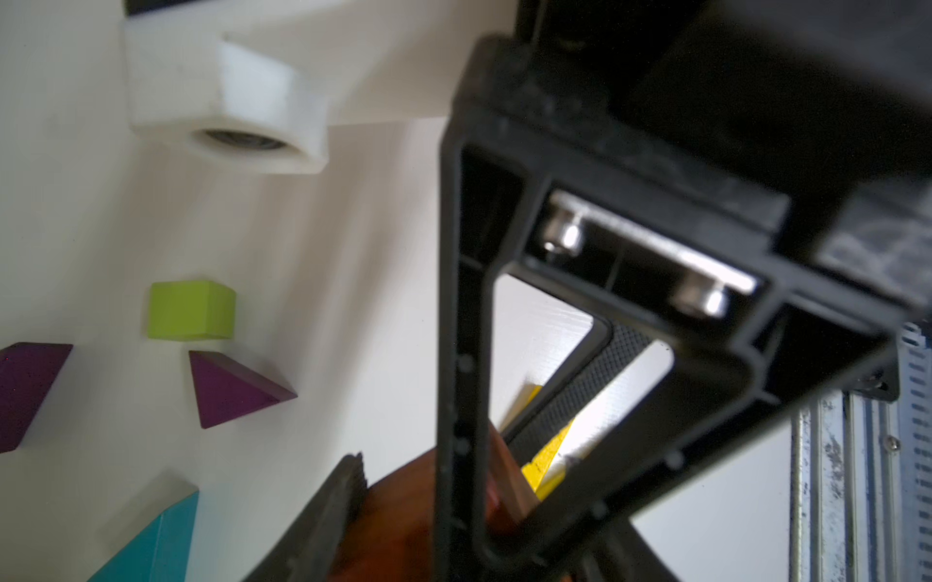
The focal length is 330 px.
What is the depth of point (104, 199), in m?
0.216
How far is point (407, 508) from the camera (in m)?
0.073
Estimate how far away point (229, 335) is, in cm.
20.8
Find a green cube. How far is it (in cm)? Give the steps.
Position in the image: (192, 308)
Edges: (191, 281), (191, 340)
Size in pixels = 340 − 281 = 59 px
Actual size ≈ 3.2 cm
Distance from the camera = focal length × actual size / size in pixels = 330 × 3.2 / 59 = 17.9 cm
